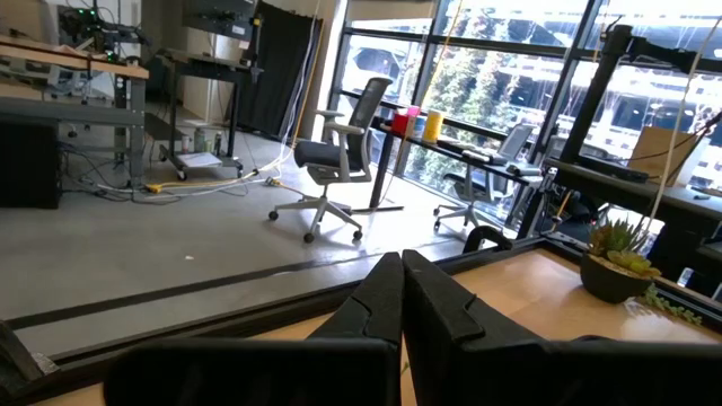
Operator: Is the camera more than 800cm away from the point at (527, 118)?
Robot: No.
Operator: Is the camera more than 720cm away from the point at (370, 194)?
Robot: No.
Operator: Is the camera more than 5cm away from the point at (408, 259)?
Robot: Yes.
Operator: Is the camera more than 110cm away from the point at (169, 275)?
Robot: Yes.
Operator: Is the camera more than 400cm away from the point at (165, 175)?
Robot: No.
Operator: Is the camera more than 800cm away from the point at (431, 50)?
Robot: No.
